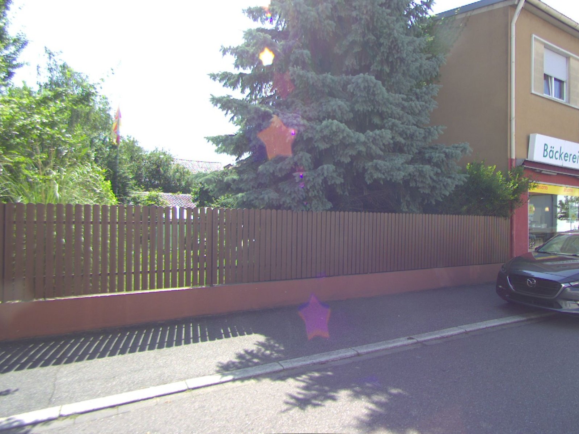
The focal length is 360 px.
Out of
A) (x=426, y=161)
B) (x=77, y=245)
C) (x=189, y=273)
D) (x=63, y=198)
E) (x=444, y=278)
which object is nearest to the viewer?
(x=77, y=245)

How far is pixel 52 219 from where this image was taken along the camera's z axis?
192 inches

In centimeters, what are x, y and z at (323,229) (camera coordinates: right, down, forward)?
(66, 23, 676)

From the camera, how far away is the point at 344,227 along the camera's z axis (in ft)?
23.0

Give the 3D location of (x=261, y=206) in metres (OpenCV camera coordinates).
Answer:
(-0.52, -0.19, 6.77)

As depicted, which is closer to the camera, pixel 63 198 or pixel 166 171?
pixel 63 198

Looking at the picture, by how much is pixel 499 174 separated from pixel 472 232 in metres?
1.49

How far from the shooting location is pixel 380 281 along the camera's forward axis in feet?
24.3

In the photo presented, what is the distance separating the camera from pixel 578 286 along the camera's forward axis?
17.0 feet

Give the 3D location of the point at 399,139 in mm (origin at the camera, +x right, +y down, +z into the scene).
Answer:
(2014, -1361, 6409)

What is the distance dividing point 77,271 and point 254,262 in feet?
8.44

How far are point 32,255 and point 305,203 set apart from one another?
409cm

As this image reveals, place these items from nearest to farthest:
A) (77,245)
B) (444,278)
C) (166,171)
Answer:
(77,245) < (444,278) < (166,171)

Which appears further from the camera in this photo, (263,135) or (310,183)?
(263,135)

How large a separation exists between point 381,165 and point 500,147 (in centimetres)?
574

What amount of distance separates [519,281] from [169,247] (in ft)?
18.8

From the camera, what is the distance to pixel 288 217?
6464mm

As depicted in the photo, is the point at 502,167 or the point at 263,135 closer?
the point at 263,135

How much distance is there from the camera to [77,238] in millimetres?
5426

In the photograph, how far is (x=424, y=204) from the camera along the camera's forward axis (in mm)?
9673

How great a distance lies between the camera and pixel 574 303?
522 centimetres

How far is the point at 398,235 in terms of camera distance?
25.0 feet

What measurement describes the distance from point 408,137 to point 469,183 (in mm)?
2794
